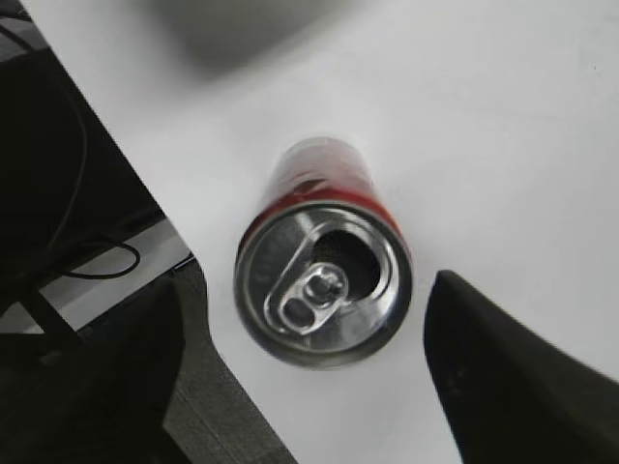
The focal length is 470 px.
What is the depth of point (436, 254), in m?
0.28
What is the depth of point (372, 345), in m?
0.15
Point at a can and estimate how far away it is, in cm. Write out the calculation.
Location: (323, 270)
Opposite edges: (236, 301), (392, 218)
Size in pixels = sqrt((392 - 236)**2 + (301 - 218)**2) = 177 px
Real size ~ 5.3 cm
Distance = focal length * real size / size in pixels = 470 * 5.3 / 177 = 14.1 cm
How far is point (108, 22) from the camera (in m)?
0.26
